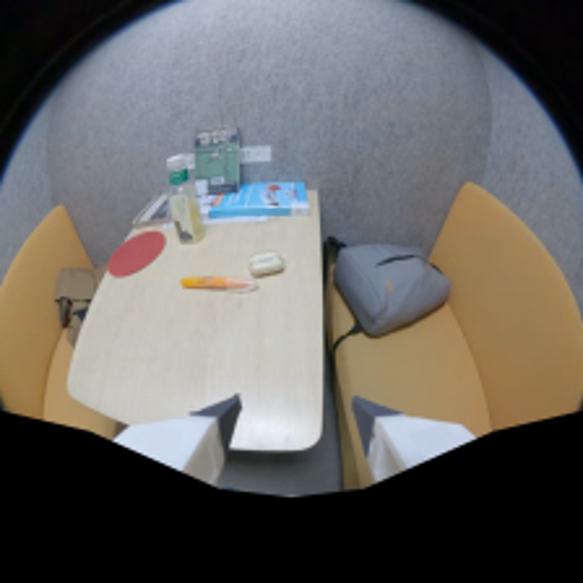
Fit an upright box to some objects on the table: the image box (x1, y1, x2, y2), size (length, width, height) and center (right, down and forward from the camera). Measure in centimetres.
1. orange marker: [180, 276, 258, 292]; [13.6, 1.8, 1.7]; [-12.8, -1.2, 37.2] cm

